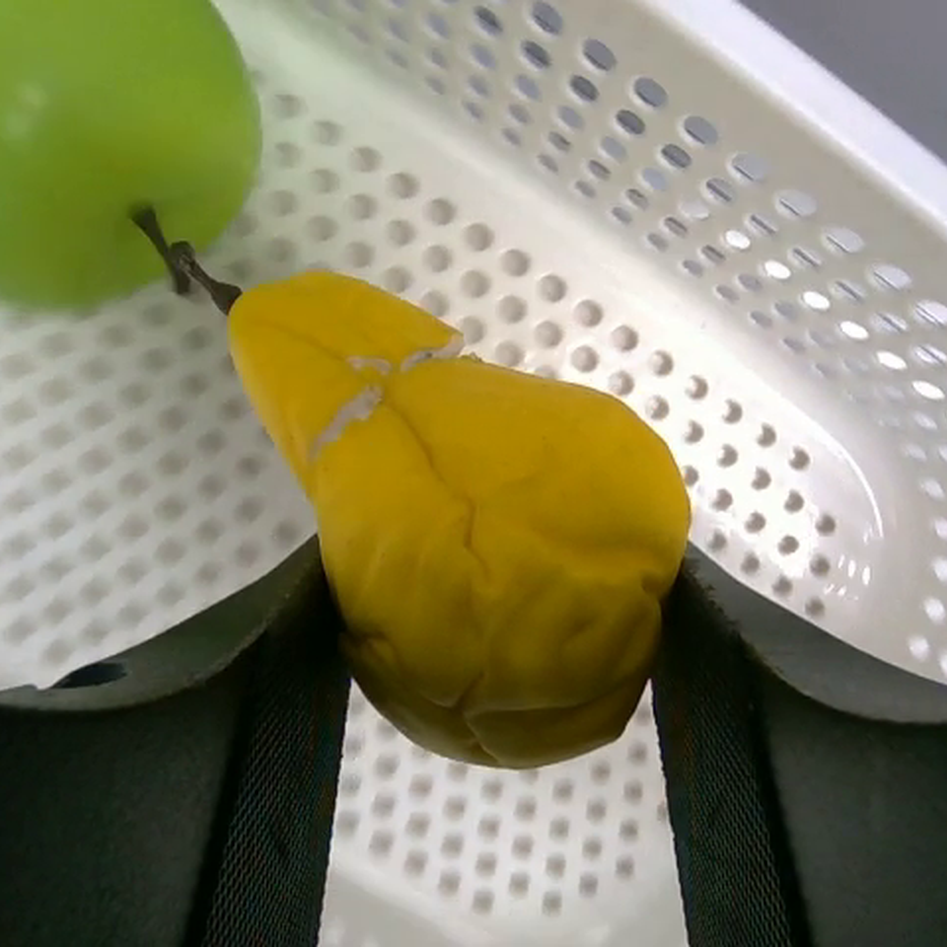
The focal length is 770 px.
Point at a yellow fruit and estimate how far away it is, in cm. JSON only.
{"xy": [502, 508], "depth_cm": 11.0}
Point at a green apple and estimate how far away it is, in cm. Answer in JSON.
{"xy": [28, 123], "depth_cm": 14.2}
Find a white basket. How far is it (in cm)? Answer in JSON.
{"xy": [646, 206], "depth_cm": 18.0}
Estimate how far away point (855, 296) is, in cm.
16.1
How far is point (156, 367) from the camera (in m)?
0.206
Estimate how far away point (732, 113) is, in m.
0.133
